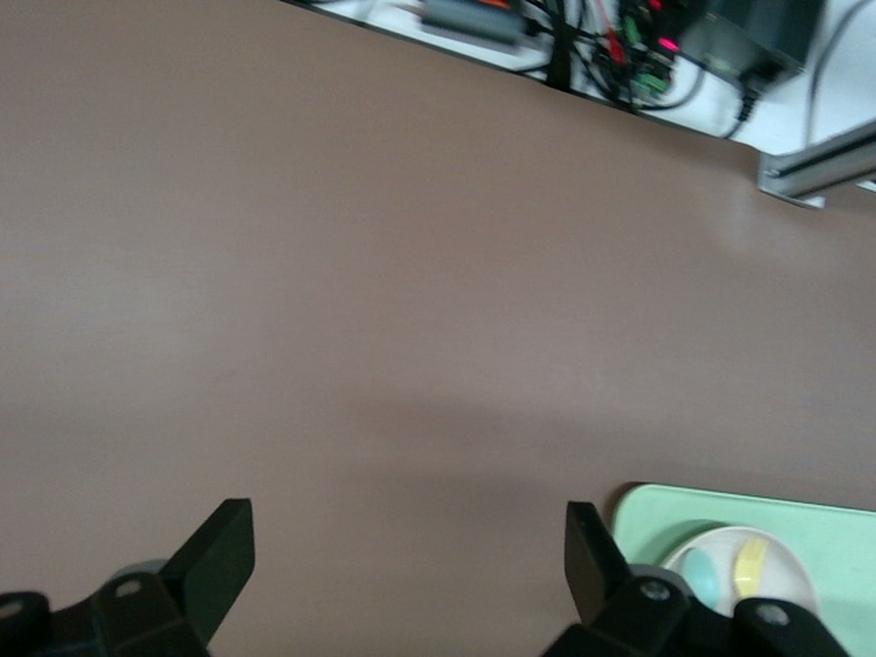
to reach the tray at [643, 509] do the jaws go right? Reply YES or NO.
YES

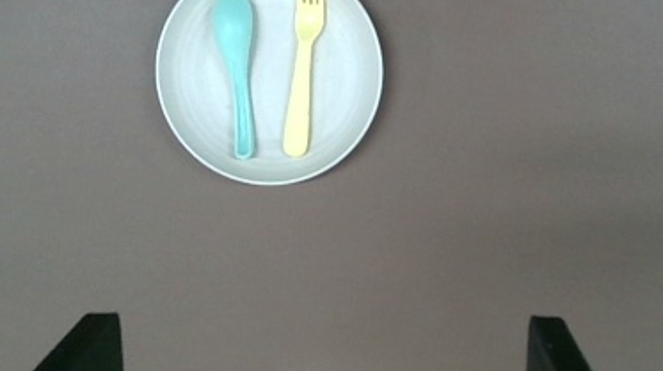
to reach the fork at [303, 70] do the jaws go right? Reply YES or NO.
NO

